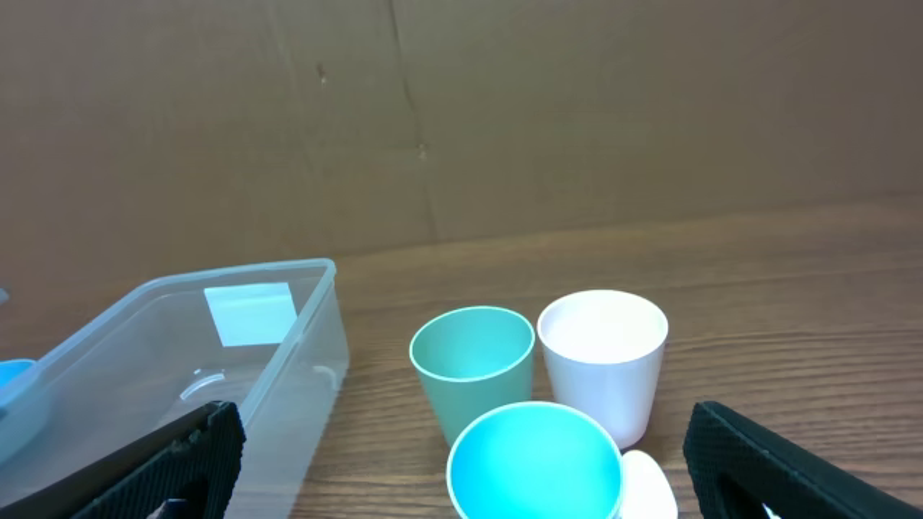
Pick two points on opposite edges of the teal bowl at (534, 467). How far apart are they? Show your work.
Actual size ≈ 7.6 cm
Edge pixels: (449, 459), (620, 459)
Size in the image = 620 - 449 = 171 px
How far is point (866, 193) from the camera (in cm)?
55.8
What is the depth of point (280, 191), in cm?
62.6
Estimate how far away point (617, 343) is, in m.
0.319
